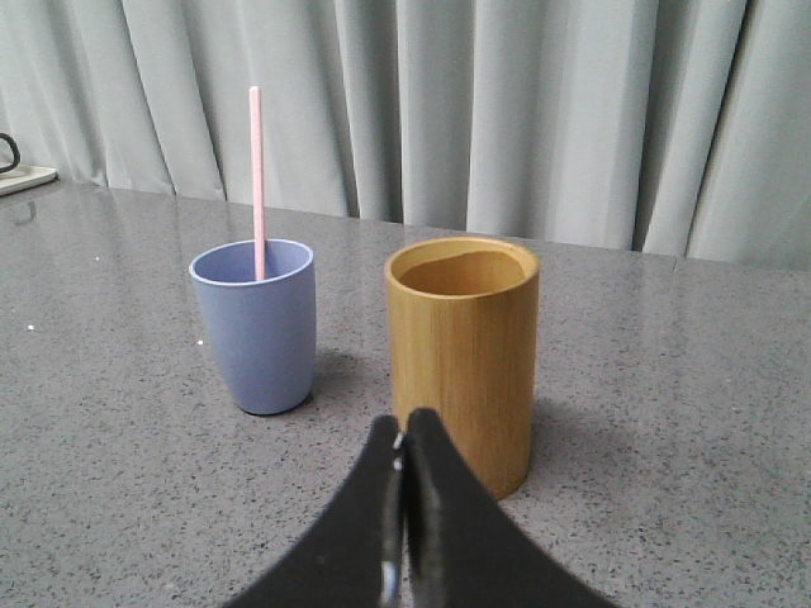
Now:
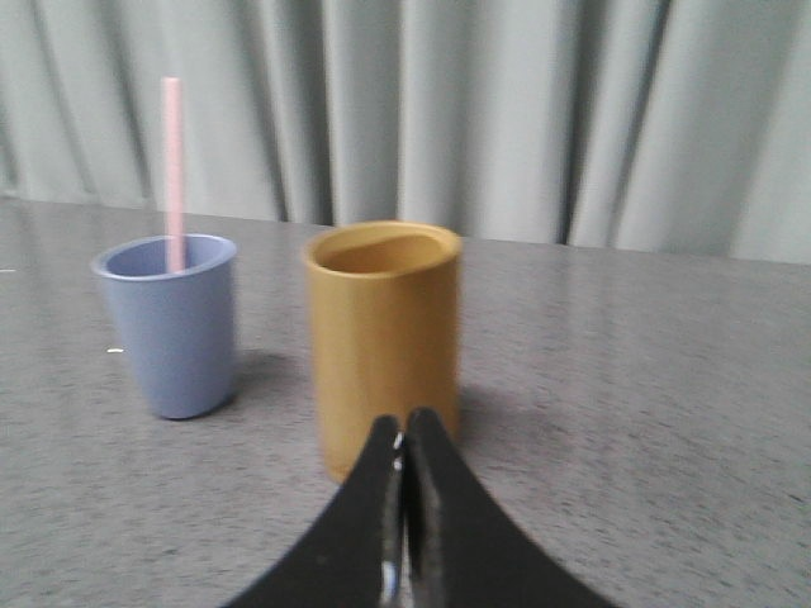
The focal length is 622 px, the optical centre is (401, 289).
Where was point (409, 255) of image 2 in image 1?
[487, 274]
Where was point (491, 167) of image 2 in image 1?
[564, 171]
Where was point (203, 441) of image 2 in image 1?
[285, 439]
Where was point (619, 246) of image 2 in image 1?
[694, 255]
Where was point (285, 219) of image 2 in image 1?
[353, 214]
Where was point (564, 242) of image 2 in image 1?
[637, 249]
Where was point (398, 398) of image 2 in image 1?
[476, 413]
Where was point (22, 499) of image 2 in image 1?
[123, 486]
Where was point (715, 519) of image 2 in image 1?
[794, 554]
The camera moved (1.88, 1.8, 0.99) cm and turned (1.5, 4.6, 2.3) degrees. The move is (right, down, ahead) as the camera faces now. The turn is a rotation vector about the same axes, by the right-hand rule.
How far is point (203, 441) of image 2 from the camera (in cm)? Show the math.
Same point in image 1: (285, 439)
Lens distortion: small
With the camera's turn undone = (285, 439) rotated by (-1.5, -4.6, -2.3) degrees = (238, 465)
Disparity in x = 238 - 203 = 35 px
Pixels from centre = 238 - 401 = -163 px
Depth = (focal length * move right - pixels from centre * move ahead) / disparity = (622 * 1.88 - (-163) * 0.99) / 35 = (1169.36 - (-161.37)) / 35 = 1330.73 / 35 = 38.0 cm
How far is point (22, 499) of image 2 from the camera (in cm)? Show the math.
Same point in image 1: (123, 486)
Lens distortion: small
With the camera's turn undone = (123, 486) rotated by (-1.5, -4.6, -2.3) degrees = (67, 525)
Disparity in x = 67 - 22 = 45 px
Pixels from centre = 67 - 401 = -334 px
Depth = (focal length * move right - pixels from centre * move ahead) / disparity = (622 * 1.88 - (-334) * 0.99) / 45 = (1169.36 - (-330.66)) / 45 = 1500.02 / 45 = 33.3 cm
